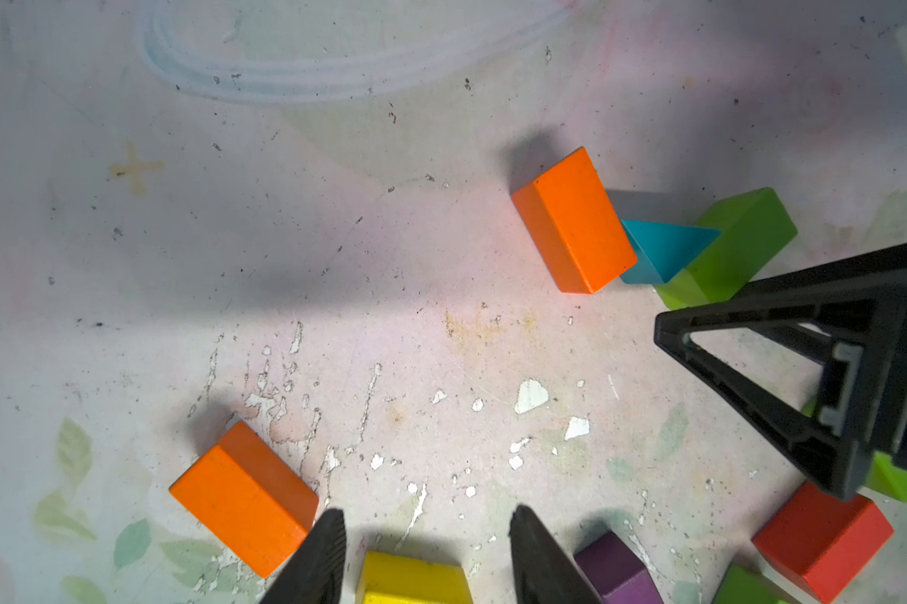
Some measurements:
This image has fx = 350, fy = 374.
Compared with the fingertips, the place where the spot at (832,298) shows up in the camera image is higher.
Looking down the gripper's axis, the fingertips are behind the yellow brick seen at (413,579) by 4.3 cm.
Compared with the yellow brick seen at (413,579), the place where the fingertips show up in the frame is higher.
